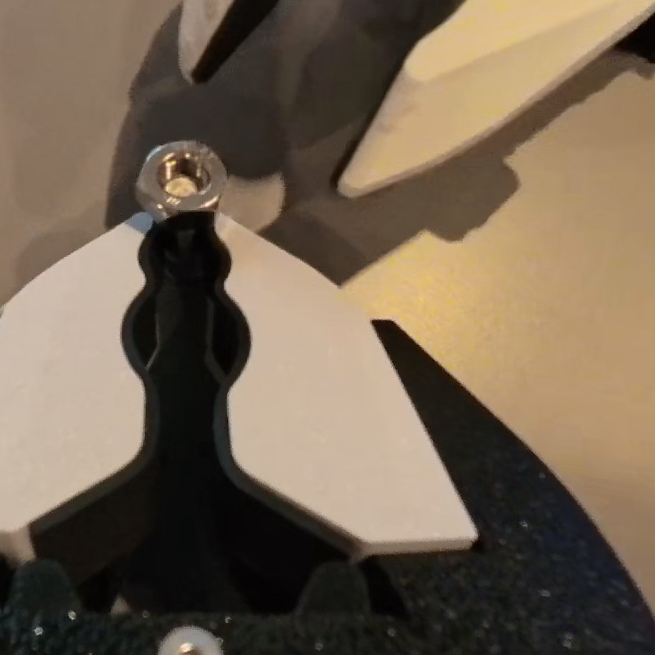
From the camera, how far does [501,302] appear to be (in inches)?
6.57

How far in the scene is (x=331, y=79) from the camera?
0.563ft

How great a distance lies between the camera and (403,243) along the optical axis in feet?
0.539

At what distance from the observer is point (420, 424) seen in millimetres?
84

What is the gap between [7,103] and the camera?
0.478 feet

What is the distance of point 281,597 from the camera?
5.38 inches

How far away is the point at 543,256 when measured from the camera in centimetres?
17.3

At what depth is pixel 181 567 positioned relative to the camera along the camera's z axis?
5.22 inches
